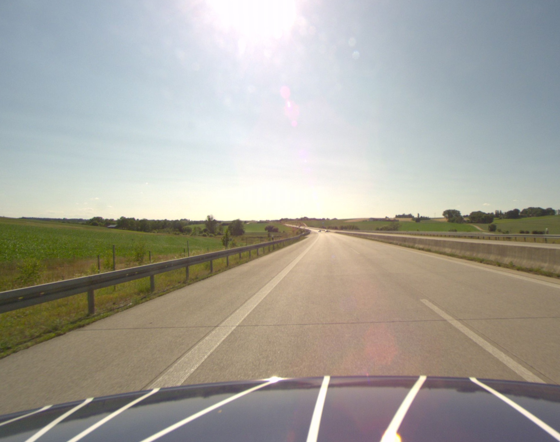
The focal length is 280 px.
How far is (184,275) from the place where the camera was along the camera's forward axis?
1256cm

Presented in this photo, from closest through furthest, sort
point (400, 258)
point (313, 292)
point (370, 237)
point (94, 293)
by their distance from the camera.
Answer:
point (94, 293) → point (313, 292) → point (400, 258) → point (370, 237)

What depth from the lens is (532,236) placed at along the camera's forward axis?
22880 mm

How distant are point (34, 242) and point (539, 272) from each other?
70.2 m

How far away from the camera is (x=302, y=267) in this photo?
12.9 metres

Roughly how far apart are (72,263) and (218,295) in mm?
35204

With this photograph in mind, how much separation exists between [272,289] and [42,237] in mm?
76785

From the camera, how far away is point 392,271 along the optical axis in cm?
1027

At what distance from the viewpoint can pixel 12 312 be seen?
197 inches

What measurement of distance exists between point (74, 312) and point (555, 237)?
100ft

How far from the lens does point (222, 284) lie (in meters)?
9.71

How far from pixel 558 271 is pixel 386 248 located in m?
14.4

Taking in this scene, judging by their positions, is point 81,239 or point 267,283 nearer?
point 267,283

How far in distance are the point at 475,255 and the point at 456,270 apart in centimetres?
289

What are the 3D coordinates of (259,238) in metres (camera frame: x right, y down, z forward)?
(-1.90, 1.95, 31.40)

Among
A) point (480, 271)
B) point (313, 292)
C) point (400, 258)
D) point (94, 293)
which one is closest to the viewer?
point (94, 293)

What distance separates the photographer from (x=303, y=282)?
30.1ft

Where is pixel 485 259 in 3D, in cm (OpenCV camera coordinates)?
(866, 161, 1060)

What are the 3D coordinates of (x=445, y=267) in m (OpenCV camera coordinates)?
(6.73, 1.87, 10.47)

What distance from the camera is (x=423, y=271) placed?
9647 millimetres

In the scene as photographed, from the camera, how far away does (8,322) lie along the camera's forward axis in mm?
4926

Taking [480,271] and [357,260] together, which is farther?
[357,260]

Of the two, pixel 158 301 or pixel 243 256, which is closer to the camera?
pixel 158 301
